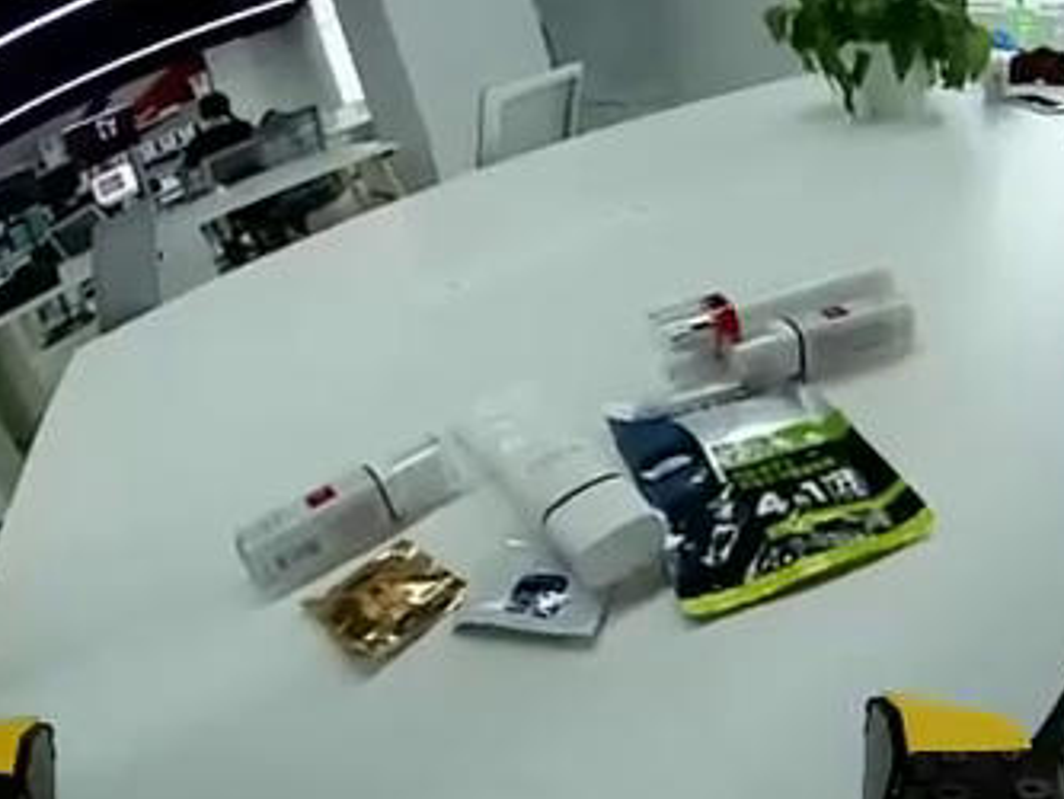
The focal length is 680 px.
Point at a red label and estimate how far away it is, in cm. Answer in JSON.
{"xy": [324, 496], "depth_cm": 34.2}
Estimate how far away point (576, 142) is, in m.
1.220
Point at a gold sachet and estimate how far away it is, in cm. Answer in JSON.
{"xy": [385, 599], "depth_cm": 30.0}
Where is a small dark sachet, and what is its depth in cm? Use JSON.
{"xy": [535, 596], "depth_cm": 27.5}
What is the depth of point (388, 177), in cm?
279.8
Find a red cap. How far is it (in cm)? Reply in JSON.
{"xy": [723, 318], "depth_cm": 36.8}
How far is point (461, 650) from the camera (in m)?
0.263
